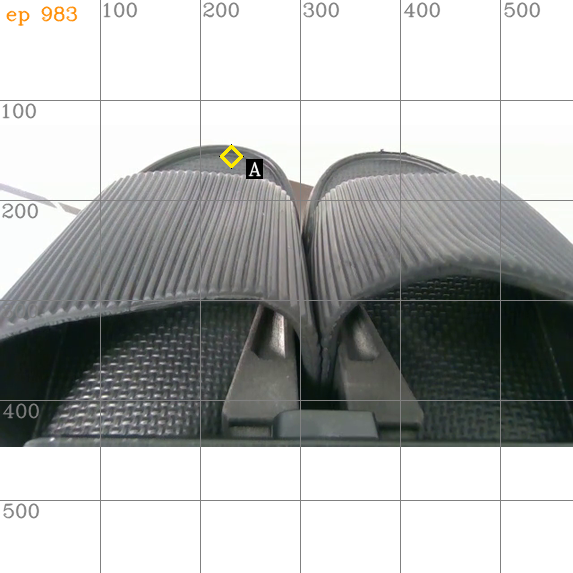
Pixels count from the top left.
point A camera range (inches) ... 5.3
